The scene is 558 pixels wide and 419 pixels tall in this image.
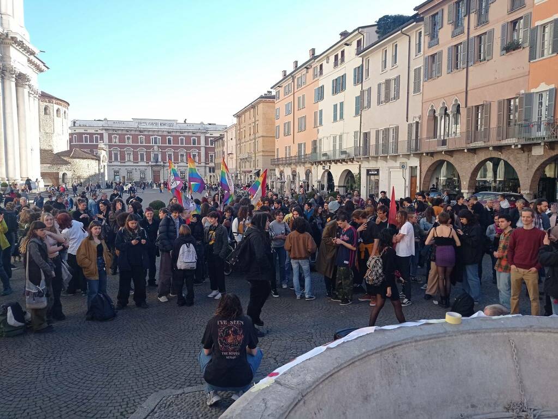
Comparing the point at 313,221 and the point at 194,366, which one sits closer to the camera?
the point at 194,366

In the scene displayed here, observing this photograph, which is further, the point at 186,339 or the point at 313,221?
the point at 313,221

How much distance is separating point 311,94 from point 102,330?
41.0m

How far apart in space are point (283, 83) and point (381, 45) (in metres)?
22.2

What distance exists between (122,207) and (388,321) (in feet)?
25.4

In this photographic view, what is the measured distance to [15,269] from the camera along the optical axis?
11.1 m

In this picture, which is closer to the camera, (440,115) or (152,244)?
(152,244)

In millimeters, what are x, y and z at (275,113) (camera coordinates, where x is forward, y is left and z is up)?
(56813, 437, 12810)

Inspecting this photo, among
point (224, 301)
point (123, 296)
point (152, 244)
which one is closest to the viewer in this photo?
point (224, 301)

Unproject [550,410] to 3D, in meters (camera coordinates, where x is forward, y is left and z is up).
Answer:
(3.73, -2.37, -1.76)

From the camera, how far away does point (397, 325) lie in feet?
12.5

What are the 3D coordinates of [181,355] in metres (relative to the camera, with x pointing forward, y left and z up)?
(5.77, 1.32, -1.98)

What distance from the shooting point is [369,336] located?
3.46 m

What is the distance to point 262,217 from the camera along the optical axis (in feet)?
22.4

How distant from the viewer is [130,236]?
7.73 m

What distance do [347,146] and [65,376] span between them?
34064mm

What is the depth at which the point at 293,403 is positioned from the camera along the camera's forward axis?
8.52ft

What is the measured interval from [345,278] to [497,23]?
2009 cm

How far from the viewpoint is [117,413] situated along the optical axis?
4415 millimetres

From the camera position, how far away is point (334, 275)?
8538 millimetres

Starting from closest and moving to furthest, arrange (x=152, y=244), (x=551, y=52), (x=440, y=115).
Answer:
(x=152, y=244), (x=551, y=52), (x=440, y=115)

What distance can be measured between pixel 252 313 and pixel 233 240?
4.10m

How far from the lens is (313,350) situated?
11.1 ft
